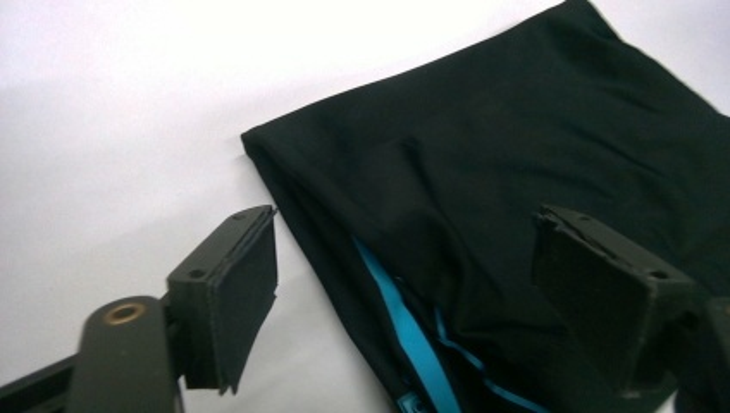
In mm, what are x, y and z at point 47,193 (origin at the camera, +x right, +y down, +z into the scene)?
(-117, -5, 137)

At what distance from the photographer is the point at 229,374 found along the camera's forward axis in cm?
7.2

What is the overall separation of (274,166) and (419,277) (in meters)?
0.070

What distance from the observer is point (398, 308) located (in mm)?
122

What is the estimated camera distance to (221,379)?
0.069m

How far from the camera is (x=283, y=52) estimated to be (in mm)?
190

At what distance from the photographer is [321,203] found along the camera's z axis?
13.5 cm

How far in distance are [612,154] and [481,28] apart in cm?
11.5

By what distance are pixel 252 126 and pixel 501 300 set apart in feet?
0.405

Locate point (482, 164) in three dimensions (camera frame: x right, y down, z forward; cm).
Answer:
(4.9, -1.8, 15.6)

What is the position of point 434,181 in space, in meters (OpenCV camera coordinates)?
(0.027, -0.010, 0.145)

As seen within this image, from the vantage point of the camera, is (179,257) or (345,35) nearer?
(179,257)

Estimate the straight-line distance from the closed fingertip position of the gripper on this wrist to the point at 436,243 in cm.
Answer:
1.8

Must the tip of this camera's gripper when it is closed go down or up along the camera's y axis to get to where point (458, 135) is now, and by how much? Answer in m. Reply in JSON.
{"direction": "up", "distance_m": 0.039}

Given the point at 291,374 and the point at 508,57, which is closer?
the point at 291,374

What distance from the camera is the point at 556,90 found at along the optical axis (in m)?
0.182

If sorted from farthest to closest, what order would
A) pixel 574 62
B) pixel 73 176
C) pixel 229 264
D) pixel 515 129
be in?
pixel 574 62
pixel 515 129
pixel 73 176
pixel 229 264

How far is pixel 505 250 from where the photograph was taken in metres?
0.134

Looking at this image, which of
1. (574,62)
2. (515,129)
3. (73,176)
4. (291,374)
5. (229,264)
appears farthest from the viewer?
(574,62)

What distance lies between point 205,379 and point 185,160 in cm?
10.7

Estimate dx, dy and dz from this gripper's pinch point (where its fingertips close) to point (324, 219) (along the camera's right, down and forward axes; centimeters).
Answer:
(-2.4, -0.3, 2.3)

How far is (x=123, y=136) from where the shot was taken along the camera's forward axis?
0.153 m

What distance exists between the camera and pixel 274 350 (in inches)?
4.87

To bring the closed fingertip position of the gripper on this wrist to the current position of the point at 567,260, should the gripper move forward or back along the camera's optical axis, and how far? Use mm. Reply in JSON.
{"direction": "back", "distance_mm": 30}

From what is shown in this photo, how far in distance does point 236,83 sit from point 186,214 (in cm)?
7.0

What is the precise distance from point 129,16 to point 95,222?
115mm
